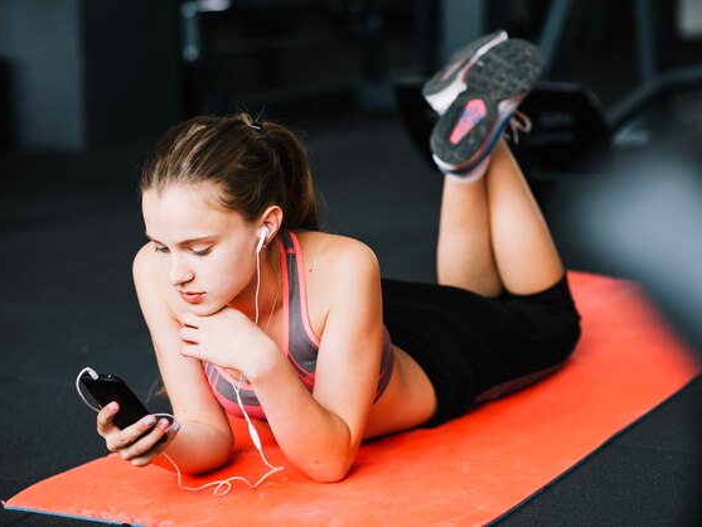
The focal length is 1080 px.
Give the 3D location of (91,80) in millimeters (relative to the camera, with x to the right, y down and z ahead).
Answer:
(-1386, -979, 5790)

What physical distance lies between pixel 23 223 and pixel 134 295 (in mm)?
1245

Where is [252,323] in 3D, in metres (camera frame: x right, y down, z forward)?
(-0.14, 0.09, 1.58)

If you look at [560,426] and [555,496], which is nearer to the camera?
[555,496]

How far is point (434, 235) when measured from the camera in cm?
382

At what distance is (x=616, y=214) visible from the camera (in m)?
4.29

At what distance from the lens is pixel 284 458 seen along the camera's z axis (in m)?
1.86

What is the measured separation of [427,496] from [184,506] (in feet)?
1.23

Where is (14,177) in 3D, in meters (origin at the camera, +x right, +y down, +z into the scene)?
(-1.60, -0.41, 5.16)

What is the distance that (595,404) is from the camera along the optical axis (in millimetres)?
2142

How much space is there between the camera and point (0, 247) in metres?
3.84

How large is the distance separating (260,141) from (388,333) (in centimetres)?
49

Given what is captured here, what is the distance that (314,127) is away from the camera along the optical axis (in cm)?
652

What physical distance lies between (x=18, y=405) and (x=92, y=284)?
109cm

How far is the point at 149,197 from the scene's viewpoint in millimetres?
1564

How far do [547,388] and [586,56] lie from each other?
315 inches

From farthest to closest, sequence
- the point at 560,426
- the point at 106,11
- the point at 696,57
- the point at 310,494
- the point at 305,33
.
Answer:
the point at 696,57, the point at 305,33, the point at 106,11, the point at 560,426, the point at 310,494

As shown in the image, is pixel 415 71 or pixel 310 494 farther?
pixel 415 71

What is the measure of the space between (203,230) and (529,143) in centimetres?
235

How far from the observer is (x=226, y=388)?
1.78 meters

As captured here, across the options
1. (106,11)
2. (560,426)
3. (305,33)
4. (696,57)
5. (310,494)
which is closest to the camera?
(310,494)

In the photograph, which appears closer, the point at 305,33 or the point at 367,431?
the point at 367,431

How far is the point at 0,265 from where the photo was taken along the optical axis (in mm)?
3573
